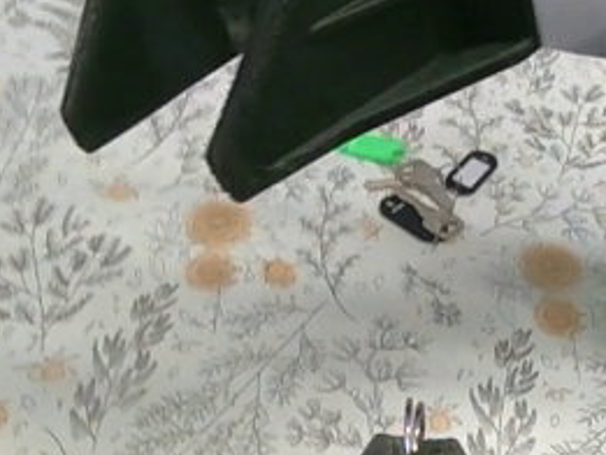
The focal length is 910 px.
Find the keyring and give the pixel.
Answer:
[414, 421]

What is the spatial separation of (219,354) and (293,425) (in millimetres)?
61

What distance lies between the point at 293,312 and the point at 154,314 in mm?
76

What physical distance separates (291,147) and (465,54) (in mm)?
49

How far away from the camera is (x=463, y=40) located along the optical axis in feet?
0.696

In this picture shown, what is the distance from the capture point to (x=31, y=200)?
0.578m

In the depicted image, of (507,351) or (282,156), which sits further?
(507,351)

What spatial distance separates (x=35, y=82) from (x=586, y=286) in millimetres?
398

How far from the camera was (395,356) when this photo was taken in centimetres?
48.9

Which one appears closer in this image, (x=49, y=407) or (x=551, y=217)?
(x=49, y=407)

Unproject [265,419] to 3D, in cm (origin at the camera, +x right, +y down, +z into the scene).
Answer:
(-1.9, 9.8, 46.0)

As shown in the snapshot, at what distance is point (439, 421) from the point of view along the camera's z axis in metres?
0.458

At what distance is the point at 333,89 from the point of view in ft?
0.647

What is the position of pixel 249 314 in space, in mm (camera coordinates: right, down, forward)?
(-29, 49, 511)

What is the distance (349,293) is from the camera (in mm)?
522

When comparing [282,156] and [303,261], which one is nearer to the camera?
[282,156]

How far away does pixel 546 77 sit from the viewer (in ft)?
2.235

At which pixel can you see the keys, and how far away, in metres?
(421, 198), 0.580 metres

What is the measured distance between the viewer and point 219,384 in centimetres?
47.7
